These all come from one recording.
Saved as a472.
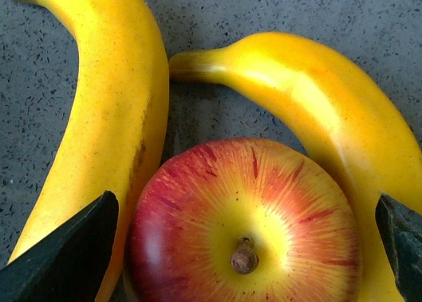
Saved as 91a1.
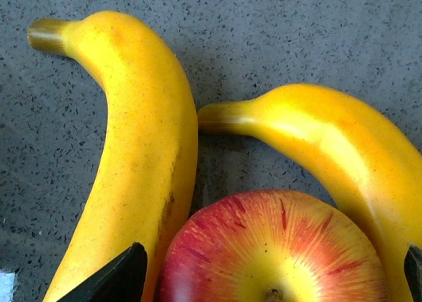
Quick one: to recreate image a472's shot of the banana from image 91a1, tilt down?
yes
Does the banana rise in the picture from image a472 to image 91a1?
no
